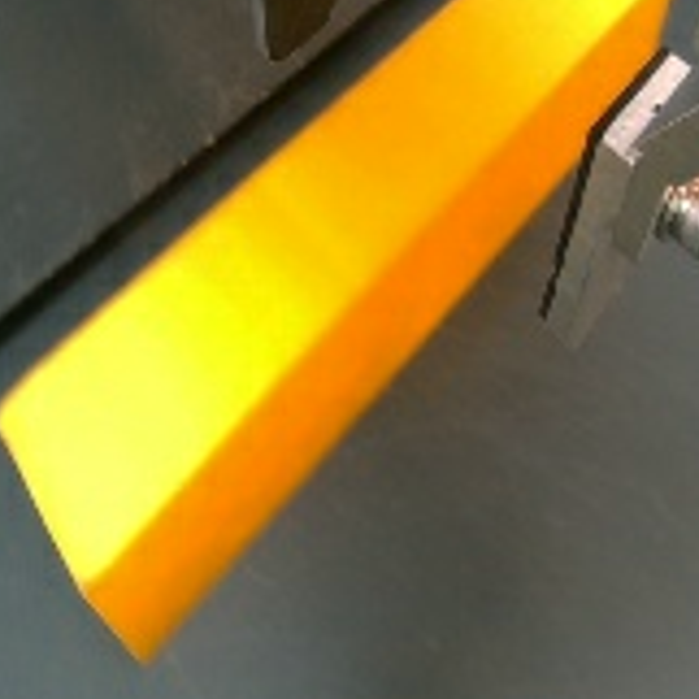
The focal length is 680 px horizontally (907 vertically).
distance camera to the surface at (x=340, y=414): 16.6 cm.
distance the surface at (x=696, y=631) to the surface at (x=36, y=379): 14.5 cm.
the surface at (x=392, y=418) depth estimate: 17.3 cm.
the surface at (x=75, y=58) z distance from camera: 18.5 cm.
